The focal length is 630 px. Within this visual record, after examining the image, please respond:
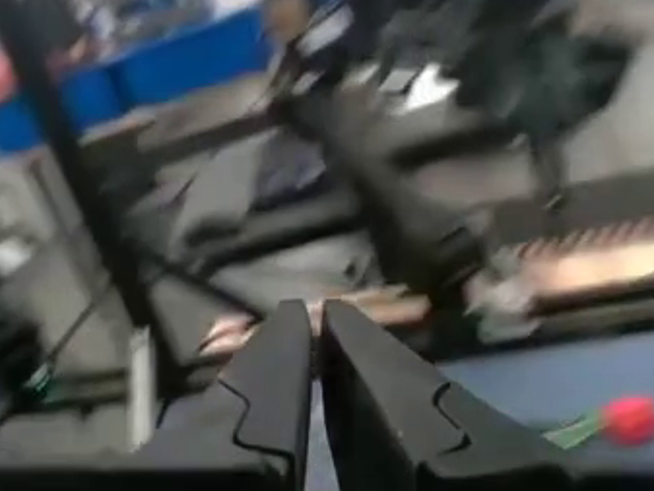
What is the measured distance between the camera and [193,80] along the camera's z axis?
2.200 metres

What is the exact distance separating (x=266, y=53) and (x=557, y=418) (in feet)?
6.042

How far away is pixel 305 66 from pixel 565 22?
1.099 feet

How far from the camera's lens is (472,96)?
44.8 centimetres

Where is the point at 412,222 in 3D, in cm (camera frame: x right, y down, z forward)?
(9.1, -2.6, 70.0)

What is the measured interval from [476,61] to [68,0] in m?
3.827

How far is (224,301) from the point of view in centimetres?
73.7

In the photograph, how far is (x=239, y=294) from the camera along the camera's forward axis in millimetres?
743

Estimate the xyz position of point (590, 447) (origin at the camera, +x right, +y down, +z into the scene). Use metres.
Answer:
(0.225, 0.174, 0.572)

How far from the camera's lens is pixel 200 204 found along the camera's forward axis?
1237 mm

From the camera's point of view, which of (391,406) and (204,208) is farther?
(204,208)

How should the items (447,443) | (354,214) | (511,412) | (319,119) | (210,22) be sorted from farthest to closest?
(210,22)
(354,214)
(319,119)
(511,412)
(447,443)

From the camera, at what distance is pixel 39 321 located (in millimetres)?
1907

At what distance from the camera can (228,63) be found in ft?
7.176

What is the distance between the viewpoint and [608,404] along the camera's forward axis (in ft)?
2.013

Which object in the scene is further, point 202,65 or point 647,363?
point 202,65

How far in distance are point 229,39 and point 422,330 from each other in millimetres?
1667

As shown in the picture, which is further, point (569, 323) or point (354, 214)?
point (354, 214)

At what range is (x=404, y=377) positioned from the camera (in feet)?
0.253

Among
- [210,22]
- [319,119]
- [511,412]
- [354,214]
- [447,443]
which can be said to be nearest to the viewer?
[447,443]

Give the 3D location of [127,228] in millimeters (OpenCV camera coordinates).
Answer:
(-234, -20, 710)

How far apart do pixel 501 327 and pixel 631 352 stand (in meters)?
0.127
